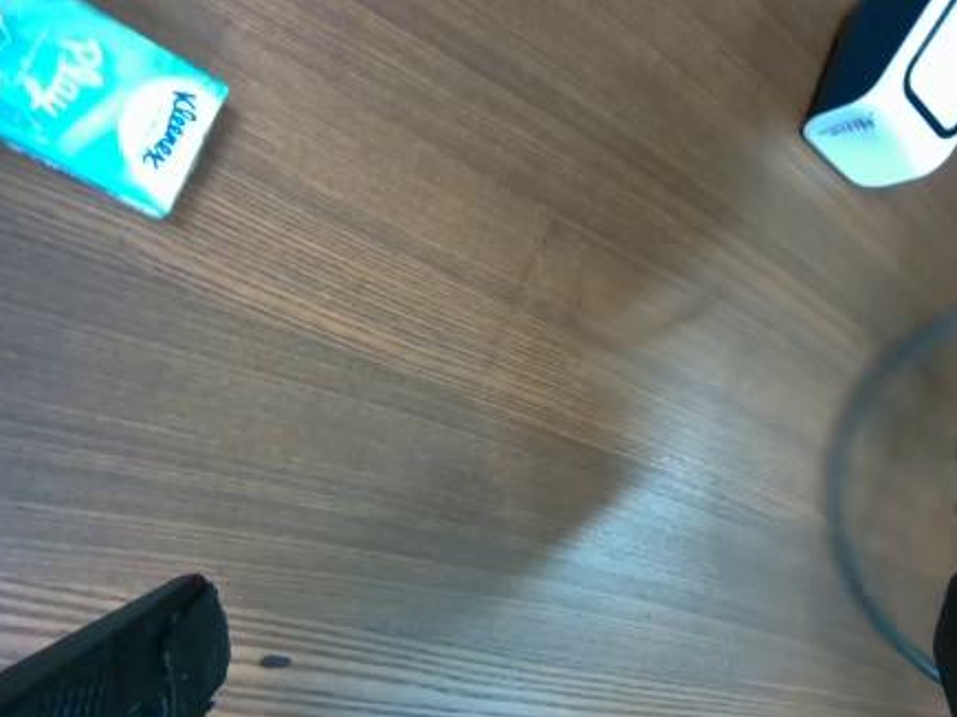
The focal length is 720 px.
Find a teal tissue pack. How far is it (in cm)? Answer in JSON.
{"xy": [36, 69], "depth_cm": 22.0}
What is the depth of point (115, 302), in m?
0.262
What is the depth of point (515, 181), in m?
0.352
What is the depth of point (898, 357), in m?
0.565
